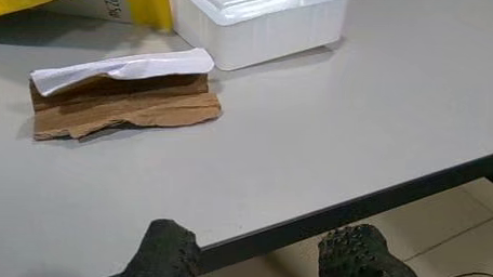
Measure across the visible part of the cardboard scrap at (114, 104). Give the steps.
Physical size ≈ 9.5 cm
Edges: (35, 111), (216, 96)
Apparent size = √((216 − 35)² + (111 − 96)²) = 182 px
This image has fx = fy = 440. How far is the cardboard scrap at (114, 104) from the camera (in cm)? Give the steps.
Distance = focal length × physical size ÷ apparent size = 440 × 9.5 ÷ 182 = 23.0 cm
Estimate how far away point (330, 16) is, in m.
0.297
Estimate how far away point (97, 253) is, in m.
0.164
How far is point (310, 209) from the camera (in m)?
0.191
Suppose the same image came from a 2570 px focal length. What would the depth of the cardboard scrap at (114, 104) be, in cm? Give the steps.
Distance = focal length × physical size ÷ apparent size = 2570 × 9.5 ÷ 182 = 134.1 cm
